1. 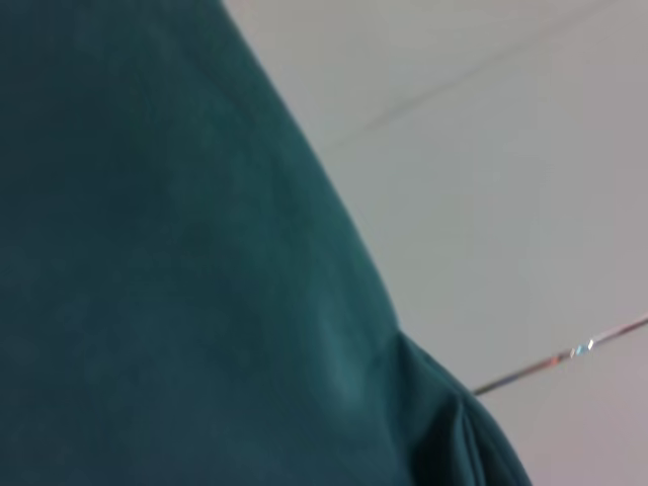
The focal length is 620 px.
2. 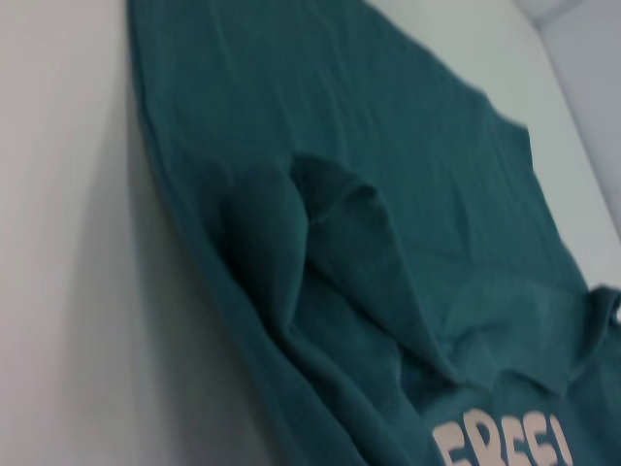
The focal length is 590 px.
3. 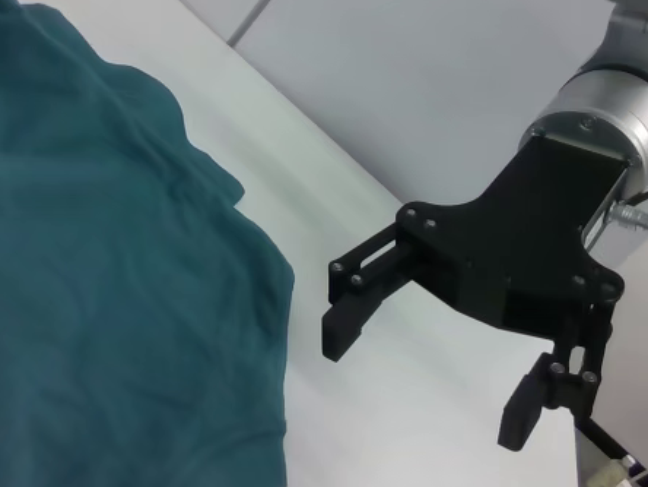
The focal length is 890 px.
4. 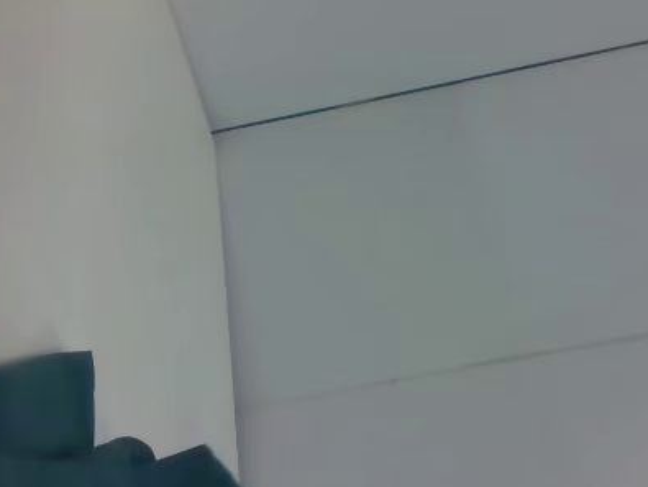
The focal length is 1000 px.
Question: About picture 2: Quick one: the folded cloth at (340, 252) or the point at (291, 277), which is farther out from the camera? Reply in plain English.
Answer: Of the two, the point at (291, 277) and the folded cloth at (340, 252), the farther is the folded cloth at (340, 252).

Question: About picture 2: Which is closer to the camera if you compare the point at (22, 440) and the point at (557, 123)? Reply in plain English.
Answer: Comparing how far the point at (22, 440) and the point at (557, 123) are from the camera, the nearer is the point at (22, 440).

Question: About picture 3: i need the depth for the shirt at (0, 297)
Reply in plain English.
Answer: The camera sees the shirt at (0, 297) at a depth of 13.1 inches.

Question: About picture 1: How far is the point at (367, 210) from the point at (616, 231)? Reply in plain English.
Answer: The actual distance between the point at (367, 210) and the point at (616, 231) is close to 11.4 inches.

